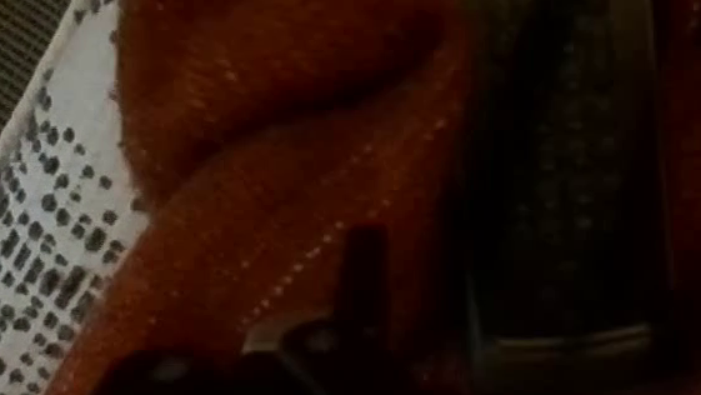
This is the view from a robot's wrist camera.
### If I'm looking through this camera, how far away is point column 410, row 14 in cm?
18.3

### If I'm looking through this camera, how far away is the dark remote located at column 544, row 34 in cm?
19.0

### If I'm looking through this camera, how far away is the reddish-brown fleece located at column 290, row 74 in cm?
18.7

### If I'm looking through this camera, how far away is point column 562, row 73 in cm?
19.2

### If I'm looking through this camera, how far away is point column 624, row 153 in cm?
19.5

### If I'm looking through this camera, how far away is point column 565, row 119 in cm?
19.4

